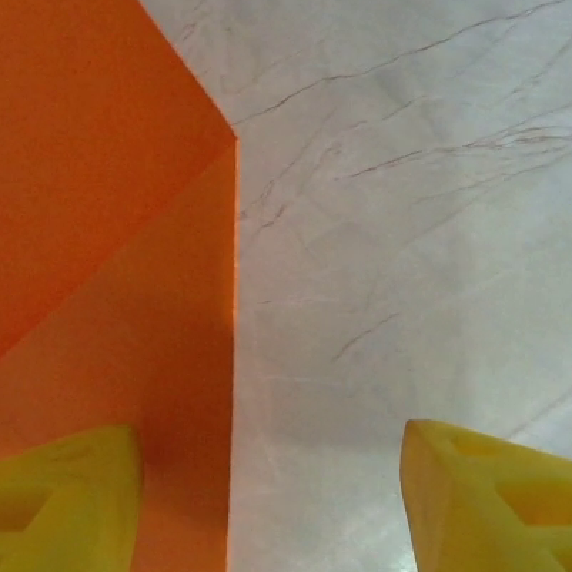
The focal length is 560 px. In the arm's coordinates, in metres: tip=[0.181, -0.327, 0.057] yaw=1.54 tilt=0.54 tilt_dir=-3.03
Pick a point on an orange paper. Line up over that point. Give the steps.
Orange paper: pixel (27, 160)
Where the gripper would land: (283, 403)
Offset right in the picture ≈ -0.064 m
Offset up in the picture ≈ 0.060 m
Picture right, in the arm's axes = (cos(yaw), sin(yaw)) = (cos(1.54), sin(1.54)) = (0.031, 1.000)
Picture up, in the arm's axes = (-sin(yaw), cos(yaw)) = (-1.000, 0.031)
Move = offset right × picture right + offset up × picture up = -0.064 × (0.031, 1.000) + 0.060 × (-1.000, 0.031) = (-0.062, -0.062) m
Target = tip + move = (0.181, -0.327) + (-0.062, -0.062) = (0.119, -0.389) m
Distance to move = √((-0.062)² + (-0.062)²) = 0.088 m
Lined up before the move (within 0.02 m)? 0.088 ≥ 0.02, so no
